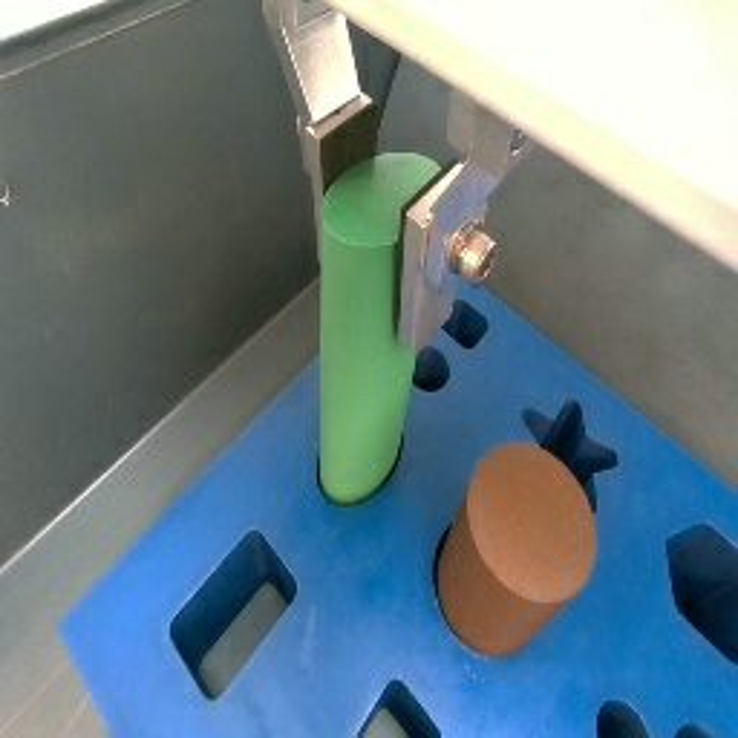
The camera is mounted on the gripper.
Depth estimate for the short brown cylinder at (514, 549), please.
13.5 cm
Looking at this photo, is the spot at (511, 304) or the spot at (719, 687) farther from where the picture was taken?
The spot at (511, 304)
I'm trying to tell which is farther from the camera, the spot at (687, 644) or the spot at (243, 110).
The spot at (243, 110)
